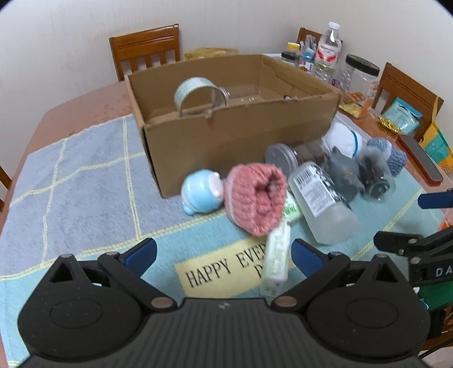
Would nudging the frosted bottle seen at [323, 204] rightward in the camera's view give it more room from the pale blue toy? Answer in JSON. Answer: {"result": "yes"}
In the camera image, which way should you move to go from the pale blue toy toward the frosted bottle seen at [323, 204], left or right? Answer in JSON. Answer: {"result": "right"}
